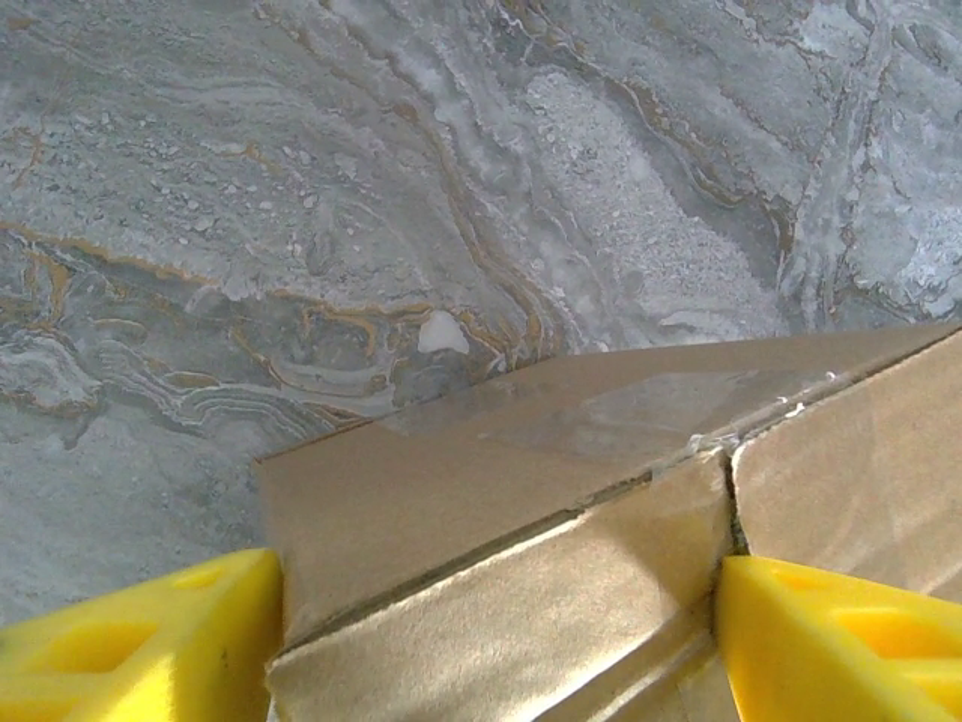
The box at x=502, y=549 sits 2.1 cm from the gripper's fingertips.
